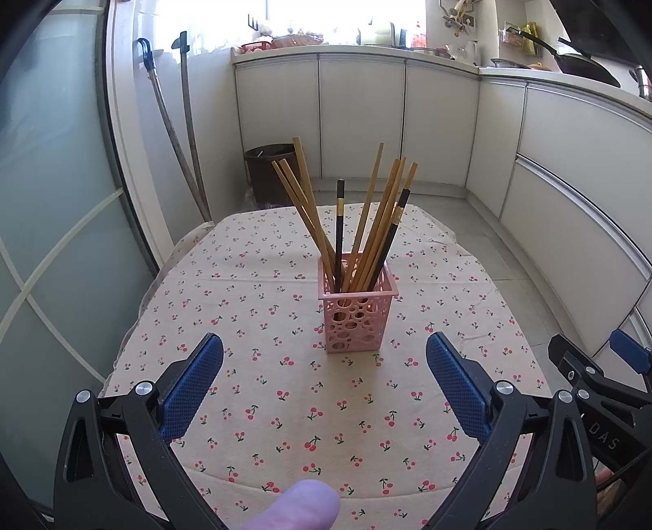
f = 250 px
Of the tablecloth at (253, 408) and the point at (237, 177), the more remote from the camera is the point at (237, 177).
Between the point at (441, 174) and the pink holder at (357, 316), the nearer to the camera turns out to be the pink holder at (357, 316).
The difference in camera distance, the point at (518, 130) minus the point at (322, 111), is -35.0 centimeters.
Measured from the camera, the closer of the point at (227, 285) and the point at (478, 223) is the point at (227, 285).
